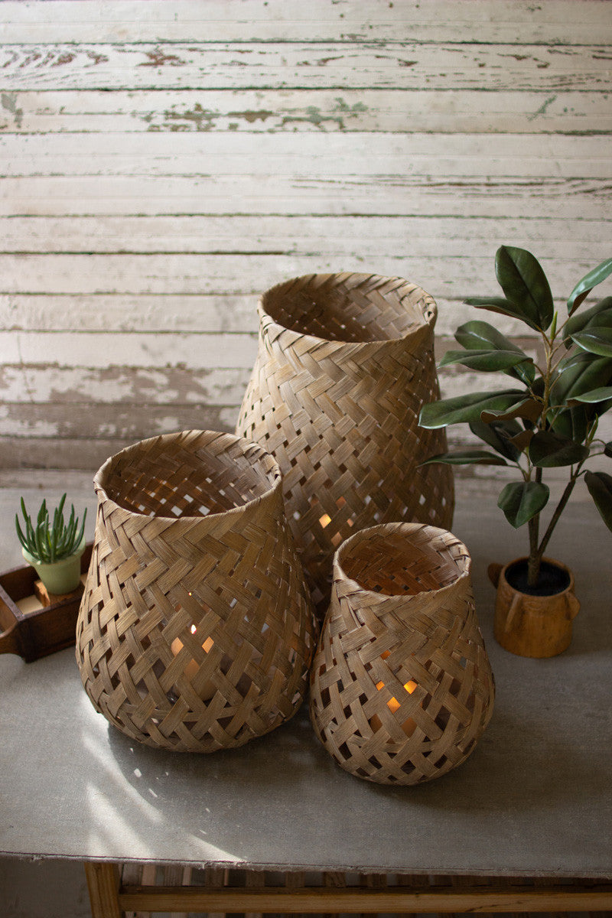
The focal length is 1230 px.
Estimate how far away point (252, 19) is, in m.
2.064
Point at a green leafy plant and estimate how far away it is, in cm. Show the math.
Position in the image: (50, 533)
Opposite edges: (17, 532), (83, 533)
Span in the image = √((83 - 17)² + (533 - 532)²) = 66 px
Physical span ≈ 9.6 cm
Distance from the camera = focal length · physical span / span in the image = 1230 · 9.6 / 66 = 178.9 cm
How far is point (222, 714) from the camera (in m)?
1.509
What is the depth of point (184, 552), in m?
1.472
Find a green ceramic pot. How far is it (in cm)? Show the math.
Position in the image: (59, 570)
Opposite edges: (36, 571), (79, 569)
Span in the image = √((79 - 36)² + (571 - 569)²) = 43 px
Physical span ≈ 6.4 cm
Distance from the camera = focal length · physical span / span in the image = 1230 · 6.4 / 43 = 183.1 cm
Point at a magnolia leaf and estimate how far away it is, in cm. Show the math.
Position in the image: (466, 408)
Opposite edges: (418, 418), (524, 394)
Span in the image = √((524 - 418)² + (418 - 394)²) = 109 px
Physical span ≈ 14.4 cm
Distance from the camera = focal length · physical span / span in the image = 1230 · 14.4 / 109 = 162.5 cm
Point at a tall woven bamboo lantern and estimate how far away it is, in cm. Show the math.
Position in the image: (346, 408)
Opposite edges: (323, 610), (340, 274)
Span in the image = √((340 - 323)² + (610 - 274)²) = 336 px
Physical span ≈ 45.8 cm
Distance from the camera = focal length · physical span / span in the image = 1230 · 45.8 / 336 = 167.7 cm
